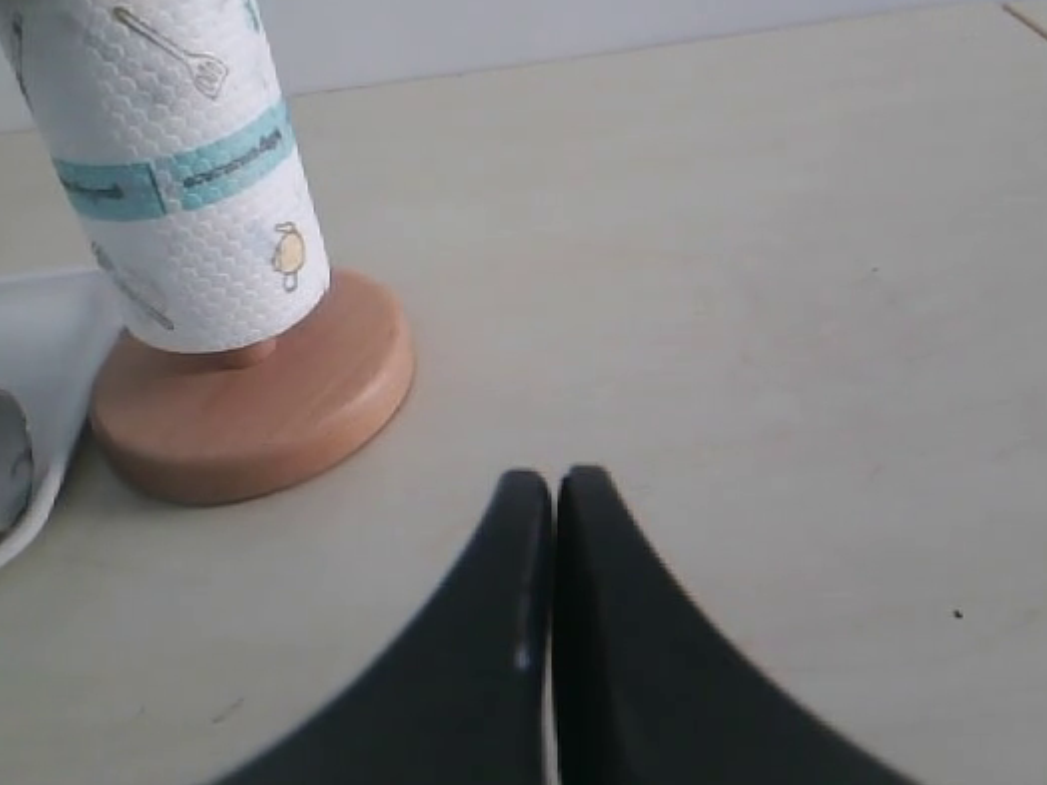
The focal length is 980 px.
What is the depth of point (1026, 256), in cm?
44.4
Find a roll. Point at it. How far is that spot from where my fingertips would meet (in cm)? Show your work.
Where the fingertips would meet: pixel (556, 538), depth ≈ 12.0 cm
Roll: pixel (130, 28), depth ≈ 28.1 cm
Ahead = object depth − fingertip depth = 28.1 − 12.0 = 16.1 cm
Right of the fingertips ≈ -12.1 cm
Down from the fingertips ≈ -10.2 cm
Total distance = √(ahead² + right² + down²) = √(16.1² + (-12.1)² + (-10.2)²) = 22.6 cm
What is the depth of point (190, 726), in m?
0.291
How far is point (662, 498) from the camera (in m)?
0.346
